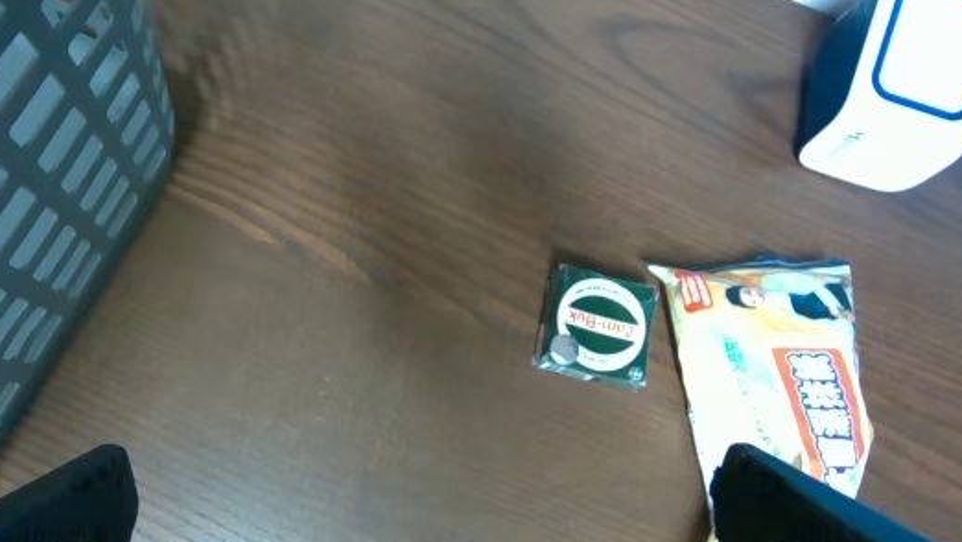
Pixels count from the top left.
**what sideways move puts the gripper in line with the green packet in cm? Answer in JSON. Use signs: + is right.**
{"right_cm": 10.6}

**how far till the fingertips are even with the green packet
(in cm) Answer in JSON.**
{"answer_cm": 24.1}

